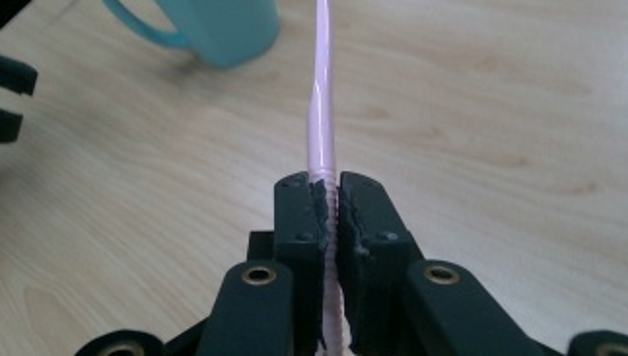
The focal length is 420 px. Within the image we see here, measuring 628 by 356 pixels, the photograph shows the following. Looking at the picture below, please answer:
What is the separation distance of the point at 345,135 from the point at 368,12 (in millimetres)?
112

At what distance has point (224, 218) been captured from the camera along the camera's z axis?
0.262m

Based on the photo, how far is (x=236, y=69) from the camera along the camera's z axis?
329 millimetres

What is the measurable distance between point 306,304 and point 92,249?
0.815 ft

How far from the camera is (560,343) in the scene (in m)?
0.186

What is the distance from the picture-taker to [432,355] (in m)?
0.062

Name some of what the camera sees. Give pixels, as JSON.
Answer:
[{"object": "pink toothbrush", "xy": [321, 100]}]

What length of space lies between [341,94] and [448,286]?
0.233m

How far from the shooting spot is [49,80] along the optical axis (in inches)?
15.39

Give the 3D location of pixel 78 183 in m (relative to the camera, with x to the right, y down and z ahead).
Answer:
(-0.179, 0.004, 0.311)

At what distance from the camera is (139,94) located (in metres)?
0.345

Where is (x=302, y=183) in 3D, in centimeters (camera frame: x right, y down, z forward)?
(-0.3, 0.1, 9.7)

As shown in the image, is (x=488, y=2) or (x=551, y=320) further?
(x=488, y=2)

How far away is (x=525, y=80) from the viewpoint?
0.846 feet

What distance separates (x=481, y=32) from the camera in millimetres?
285

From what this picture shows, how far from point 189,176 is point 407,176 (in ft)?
0.474

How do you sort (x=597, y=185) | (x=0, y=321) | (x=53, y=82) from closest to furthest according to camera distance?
1. (x=597, y=185)
2. (x=0, y=321)
3. (x=53, y=82)

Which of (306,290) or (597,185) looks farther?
(597,185)
